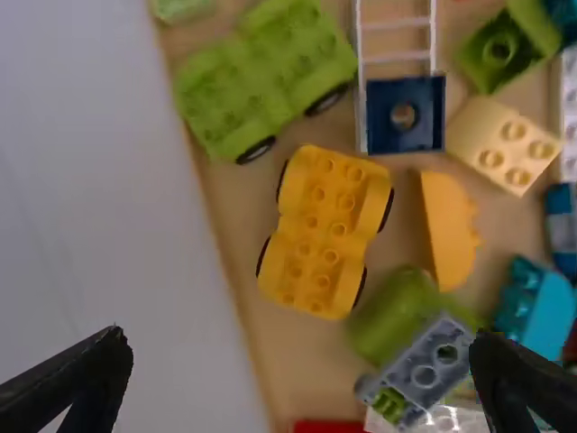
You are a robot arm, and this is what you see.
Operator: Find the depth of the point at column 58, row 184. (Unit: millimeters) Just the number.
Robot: 259
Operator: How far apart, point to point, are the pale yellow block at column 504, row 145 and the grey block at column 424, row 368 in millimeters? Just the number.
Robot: 125
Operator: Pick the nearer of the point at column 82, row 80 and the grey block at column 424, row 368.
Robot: grey block at column 424, row 368
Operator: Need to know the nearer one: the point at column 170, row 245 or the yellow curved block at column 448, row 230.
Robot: yellow curved block at column 448, row 230
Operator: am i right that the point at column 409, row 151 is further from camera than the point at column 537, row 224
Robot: No
